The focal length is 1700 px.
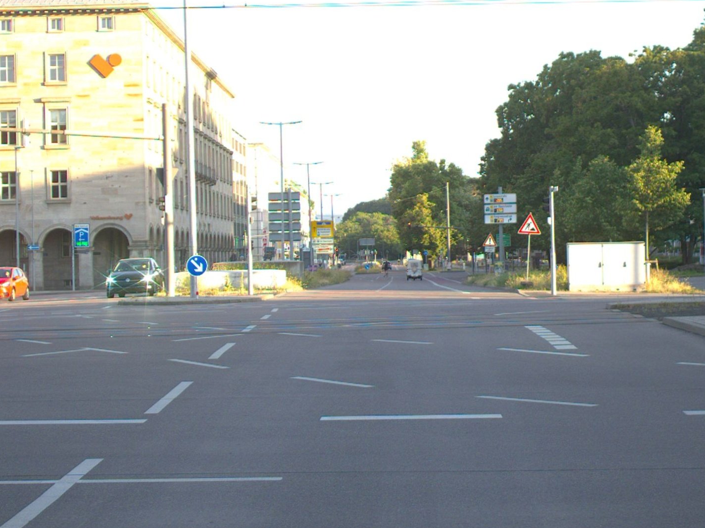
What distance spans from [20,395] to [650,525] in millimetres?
9005

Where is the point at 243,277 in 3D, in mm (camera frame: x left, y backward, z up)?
(3746, -58784, -460)

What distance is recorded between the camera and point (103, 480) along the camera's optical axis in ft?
34.9

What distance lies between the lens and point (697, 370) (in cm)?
1756

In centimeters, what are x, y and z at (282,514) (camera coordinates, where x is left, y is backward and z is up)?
(38, -939, -137)

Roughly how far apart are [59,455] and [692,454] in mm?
4360

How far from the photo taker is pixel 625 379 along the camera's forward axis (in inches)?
663

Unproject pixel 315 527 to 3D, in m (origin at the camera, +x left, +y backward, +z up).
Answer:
(0.19, -8.99, -1.38)

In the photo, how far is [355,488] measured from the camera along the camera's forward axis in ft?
33.5

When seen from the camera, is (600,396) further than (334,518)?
Yes

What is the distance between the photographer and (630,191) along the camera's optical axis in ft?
239

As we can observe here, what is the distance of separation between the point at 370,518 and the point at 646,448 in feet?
10.9

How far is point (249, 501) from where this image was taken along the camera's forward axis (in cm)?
977

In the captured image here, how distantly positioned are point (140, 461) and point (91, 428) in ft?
7.17

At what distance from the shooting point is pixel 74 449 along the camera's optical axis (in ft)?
40.5

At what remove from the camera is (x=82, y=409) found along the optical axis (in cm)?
1514

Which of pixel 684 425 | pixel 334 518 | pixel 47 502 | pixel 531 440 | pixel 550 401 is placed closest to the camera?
pixel 334 518

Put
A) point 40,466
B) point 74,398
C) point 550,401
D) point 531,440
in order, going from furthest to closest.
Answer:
point 74,398 → point 550,401 → point 531,440 → point 40,466

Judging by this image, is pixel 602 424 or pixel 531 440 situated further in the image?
pixel 602 424

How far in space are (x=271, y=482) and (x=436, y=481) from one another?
1.02 metres

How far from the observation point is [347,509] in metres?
9.53

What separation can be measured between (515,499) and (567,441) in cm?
255

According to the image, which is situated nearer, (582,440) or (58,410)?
(582,440)
